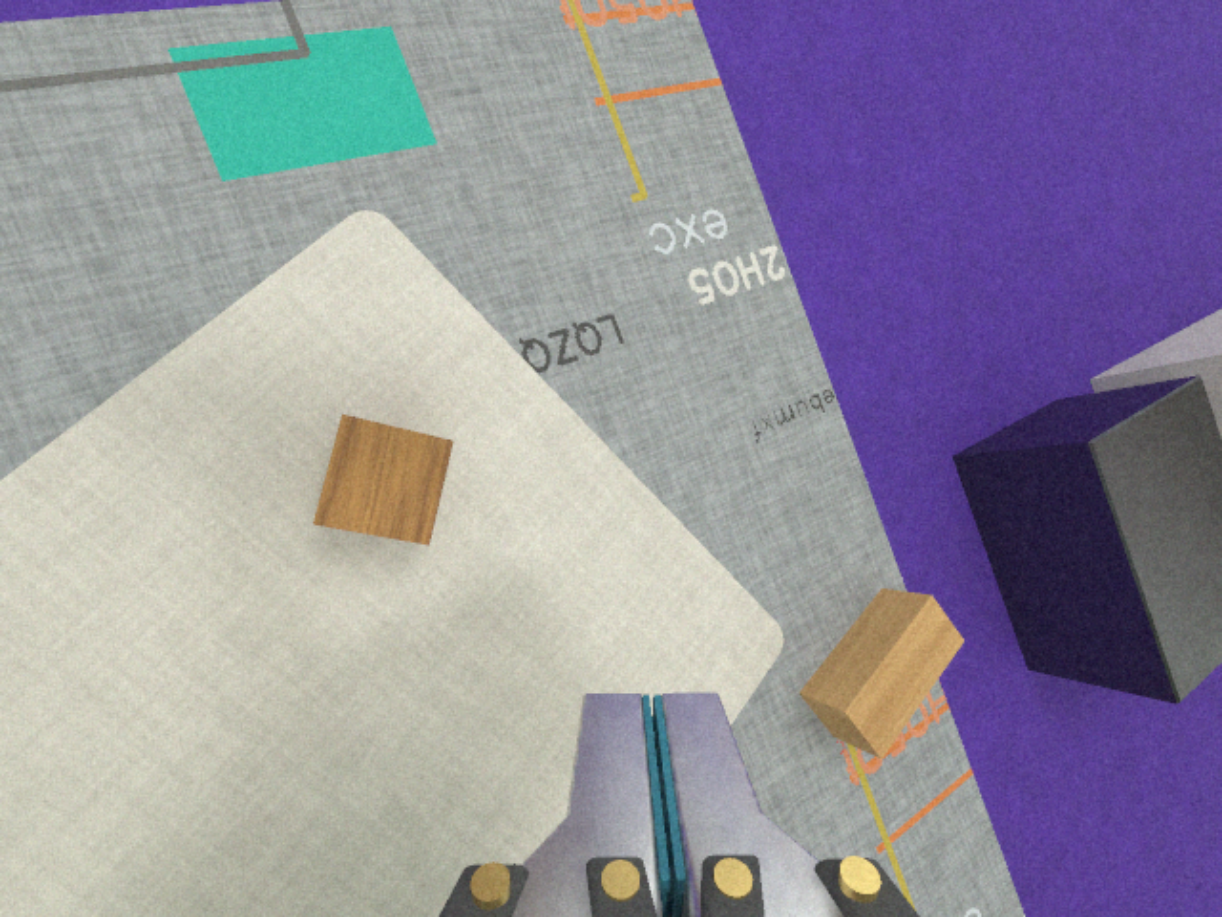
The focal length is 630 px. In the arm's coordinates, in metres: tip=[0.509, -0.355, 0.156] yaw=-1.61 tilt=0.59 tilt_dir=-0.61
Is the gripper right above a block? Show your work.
Block: at (384, 480)
Spot straight below the gripper: (503, 629)
Offset right in the picture ≈ -0.042 m
Offset up in the picture ≈ 0.050 m
Picture right, in the arm's axes = (cos(yaw), sin(yaw)) = (cos(-1.61), sin(-1.61)) = (-0.039, -0.999)
Picture up, in the arm's axes = (-sin(yaw), cos(yaw)) = (0.999, -0.039)
Move = offset right × picture right + offset up × picture up = -0.042 × (-0.039, -0.999) + 0.050 × (0.999, -0.039) = (0.052, 0.040) m
New position = tip + move = (0.509, -0.355) + (0.052, 0.040) = (0.561, -0.315) m
Distance to move = √(0.052² + 0.040²) = 0.066 m
Lined up (within 0.02 m)? 0.066 ≥ 0.02, so no
